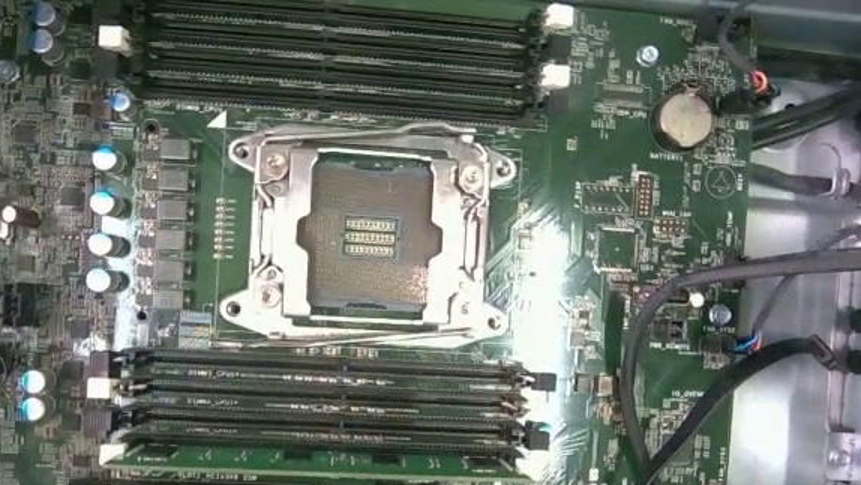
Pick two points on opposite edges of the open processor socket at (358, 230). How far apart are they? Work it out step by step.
Physical span ≈ 8.3 cm
Edges: (252, 225), (484, 237)
Span in the image = √((484 - 252)² + (237 - 225)²) = 232 px
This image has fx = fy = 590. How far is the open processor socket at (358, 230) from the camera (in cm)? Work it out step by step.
Depth = focal length · physical span / span in the image = 590 · 8.3 / 232 = 21.1 cm
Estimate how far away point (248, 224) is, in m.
0.211
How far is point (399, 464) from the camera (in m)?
0.208
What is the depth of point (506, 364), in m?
0.218
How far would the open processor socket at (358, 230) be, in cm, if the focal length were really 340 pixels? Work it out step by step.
Depth = focal length · physical span / span in the image = 340 · 8.3 / 232 = 12.2 cm
